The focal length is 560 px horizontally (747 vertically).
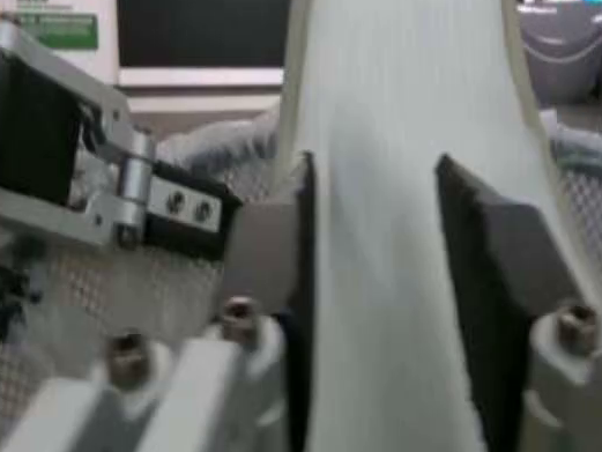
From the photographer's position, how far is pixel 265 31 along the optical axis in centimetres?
526.5

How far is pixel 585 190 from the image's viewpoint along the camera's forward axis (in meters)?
0.18

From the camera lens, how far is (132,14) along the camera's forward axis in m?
5.11

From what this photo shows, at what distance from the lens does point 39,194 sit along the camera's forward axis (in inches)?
5.76
